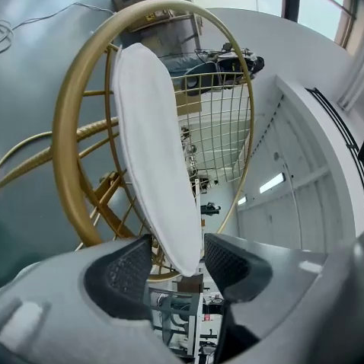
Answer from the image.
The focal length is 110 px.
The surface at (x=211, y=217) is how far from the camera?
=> 5.10 meters
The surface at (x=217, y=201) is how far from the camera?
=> 5.20 meters
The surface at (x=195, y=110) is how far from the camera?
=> 2.37 meters
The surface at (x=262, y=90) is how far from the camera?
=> 1.77 meters
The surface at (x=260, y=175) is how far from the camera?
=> 3.50 meters
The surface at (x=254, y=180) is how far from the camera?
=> 3.99 meters
